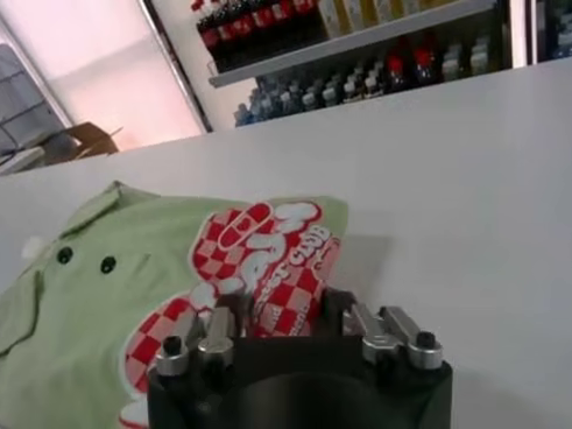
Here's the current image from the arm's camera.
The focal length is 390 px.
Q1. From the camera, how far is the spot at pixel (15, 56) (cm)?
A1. 264.5 centimeters

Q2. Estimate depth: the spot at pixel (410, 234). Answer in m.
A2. 0.259 meters

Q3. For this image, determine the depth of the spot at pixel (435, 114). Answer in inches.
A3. 14.9 inches

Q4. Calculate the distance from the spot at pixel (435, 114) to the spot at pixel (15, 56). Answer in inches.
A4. 126.2 inches

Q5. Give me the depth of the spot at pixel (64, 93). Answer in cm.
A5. 272.4 centimeters

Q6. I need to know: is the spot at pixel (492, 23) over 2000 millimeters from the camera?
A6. nope

